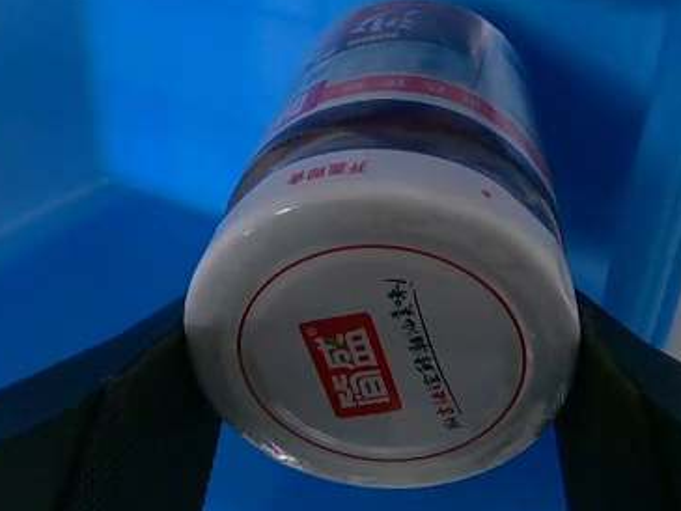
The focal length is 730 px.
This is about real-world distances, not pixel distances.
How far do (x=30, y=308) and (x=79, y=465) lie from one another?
0.568ft

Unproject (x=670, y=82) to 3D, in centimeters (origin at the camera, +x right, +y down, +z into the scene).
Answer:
(7.2, -3.7, 15.0)

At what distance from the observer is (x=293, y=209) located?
104 mm

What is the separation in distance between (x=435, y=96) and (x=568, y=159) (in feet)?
0.30

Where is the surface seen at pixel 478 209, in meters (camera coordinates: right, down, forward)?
(0.019, -0.006, 0.100)

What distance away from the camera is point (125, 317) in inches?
9.48

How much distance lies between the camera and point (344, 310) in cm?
11.0

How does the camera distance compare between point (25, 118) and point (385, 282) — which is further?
point (25, 118)

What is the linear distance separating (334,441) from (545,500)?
0.280 ft

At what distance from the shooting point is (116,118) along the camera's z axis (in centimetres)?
28.9

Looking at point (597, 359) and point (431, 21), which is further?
point (431, 21)

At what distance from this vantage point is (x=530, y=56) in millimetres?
193

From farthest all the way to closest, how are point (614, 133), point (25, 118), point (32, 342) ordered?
point (25, 118)
point (32, 342)
point (614, 133)

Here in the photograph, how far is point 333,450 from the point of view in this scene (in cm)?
12.5

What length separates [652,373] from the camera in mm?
91

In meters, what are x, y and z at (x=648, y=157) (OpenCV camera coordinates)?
(0.071, -0.023, 0.161)

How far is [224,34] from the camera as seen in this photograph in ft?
0.81

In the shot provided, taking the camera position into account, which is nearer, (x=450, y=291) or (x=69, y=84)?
(x=450, y=291)

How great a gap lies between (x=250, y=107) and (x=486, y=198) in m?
0.17

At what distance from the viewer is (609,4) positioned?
17.6 cm

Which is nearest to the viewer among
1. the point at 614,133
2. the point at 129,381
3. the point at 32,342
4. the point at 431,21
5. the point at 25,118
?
the point at 129,381

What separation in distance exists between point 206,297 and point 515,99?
0.07 meters
